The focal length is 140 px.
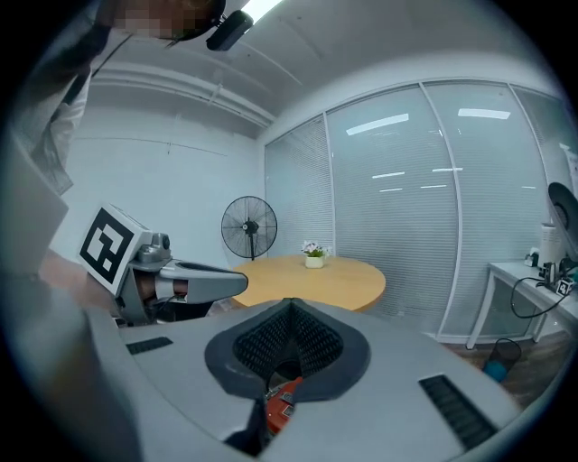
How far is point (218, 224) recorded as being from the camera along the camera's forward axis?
1729 mm

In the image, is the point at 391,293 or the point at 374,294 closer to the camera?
the point at 374,294

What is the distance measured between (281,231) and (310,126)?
55.51 inches

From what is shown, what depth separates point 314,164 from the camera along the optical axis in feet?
4.71

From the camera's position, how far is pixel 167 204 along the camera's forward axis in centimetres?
126.1

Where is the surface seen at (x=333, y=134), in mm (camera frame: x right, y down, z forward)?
(449, -1040, 1249)

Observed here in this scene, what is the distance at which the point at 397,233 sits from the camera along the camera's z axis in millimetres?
955

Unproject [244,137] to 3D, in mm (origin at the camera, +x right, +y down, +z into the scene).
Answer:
(-821, -1621, 2003)

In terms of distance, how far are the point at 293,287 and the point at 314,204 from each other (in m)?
1.05

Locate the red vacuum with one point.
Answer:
(281, 405)

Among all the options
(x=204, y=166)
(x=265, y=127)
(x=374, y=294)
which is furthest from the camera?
(x=265, y=127)

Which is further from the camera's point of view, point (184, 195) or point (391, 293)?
point (184, 195)

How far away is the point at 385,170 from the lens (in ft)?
3.21

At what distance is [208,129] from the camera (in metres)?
1.55

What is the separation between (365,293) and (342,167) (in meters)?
1.17

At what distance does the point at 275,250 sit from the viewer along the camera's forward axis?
76.70 inches

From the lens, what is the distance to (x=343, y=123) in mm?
1160

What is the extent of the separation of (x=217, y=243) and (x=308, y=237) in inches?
48.19
